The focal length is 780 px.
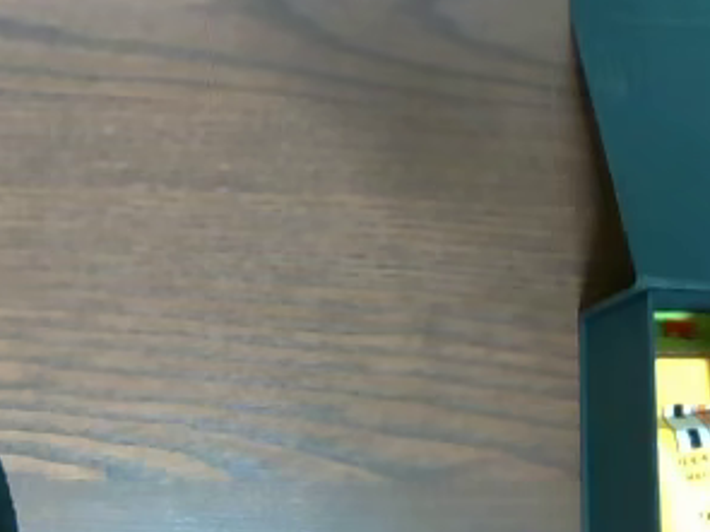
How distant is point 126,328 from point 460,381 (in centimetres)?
16.6

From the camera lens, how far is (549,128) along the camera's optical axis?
0.414 meters

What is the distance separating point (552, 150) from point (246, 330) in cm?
18.5

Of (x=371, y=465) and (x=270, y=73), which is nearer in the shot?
(x=371, y=465)

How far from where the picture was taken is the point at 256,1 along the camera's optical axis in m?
0.425

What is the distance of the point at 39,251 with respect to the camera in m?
0.395

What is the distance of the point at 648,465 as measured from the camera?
1.012 feet

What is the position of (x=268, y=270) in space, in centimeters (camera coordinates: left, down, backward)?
(4.4, 0.2, -39.5)

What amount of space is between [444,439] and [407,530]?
0.045 m

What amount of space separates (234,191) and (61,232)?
0.090 m

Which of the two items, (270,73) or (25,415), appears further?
(270,73)

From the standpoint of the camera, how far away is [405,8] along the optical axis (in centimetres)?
42.6

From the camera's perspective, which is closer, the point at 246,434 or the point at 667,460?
the point at 667,460

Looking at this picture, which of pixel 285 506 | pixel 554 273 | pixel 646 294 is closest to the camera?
pixel 646 294

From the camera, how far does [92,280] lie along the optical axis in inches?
15.46

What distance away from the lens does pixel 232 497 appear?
37.4cm

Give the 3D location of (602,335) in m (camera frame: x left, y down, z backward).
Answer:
(-0.115, 0.032, -0.365)

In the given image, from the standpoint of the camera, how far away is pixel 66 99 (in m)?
0.411

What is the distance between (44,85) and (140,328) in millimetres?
142

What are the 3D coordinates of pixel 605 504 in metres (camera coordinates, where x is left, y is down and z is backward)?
(-0.111, 0.106, -0.352)

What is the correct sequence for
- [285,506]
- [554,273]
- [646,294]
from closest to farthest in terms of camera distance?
1. [646,294]
2. [285,506]
3. [554,273]

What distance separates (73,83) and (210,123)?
0.078 meters

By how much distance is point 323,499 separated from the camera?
37.5 cm
